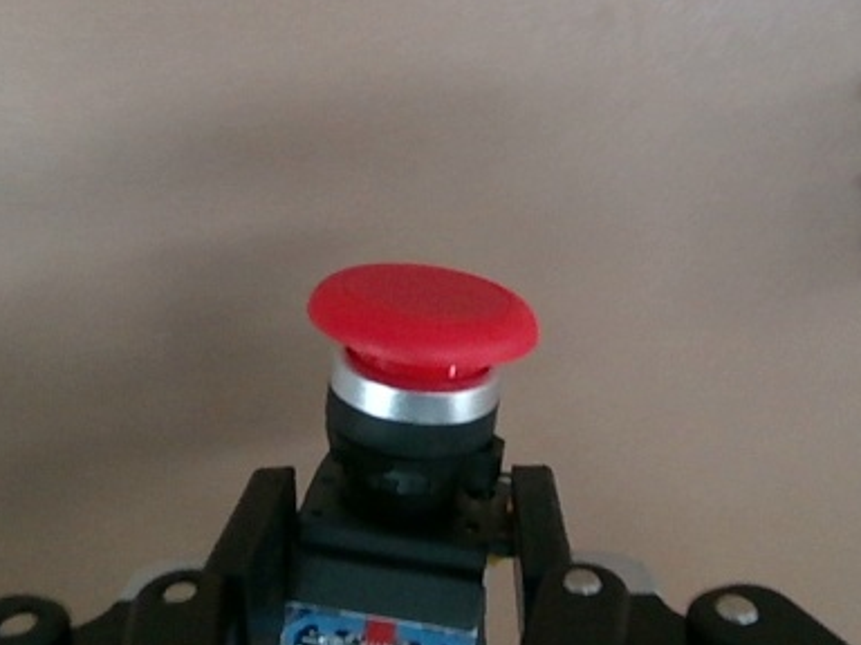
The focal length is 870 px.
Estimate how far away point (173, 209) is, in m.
0.33
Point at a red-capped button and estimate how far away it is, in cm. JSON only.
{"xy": [420, 325], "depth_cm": 13.9}
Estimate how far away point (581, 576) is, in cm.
11.6
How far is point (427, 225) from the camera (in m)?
0.33
